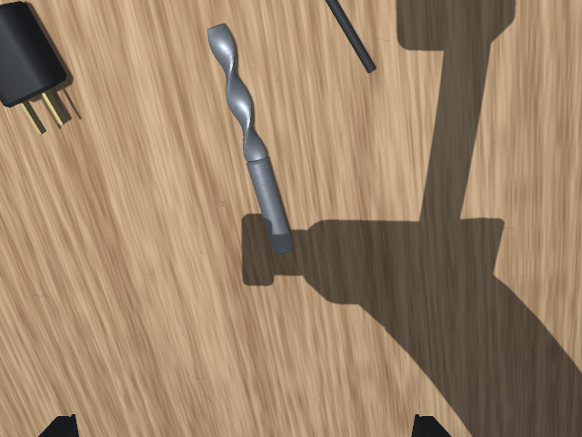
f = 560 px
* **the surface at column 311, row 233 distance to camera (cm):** 32
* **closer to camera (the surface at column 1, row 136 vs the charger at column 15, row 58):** charger at column 15, row 58
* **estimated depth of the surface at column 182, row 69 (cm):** 28
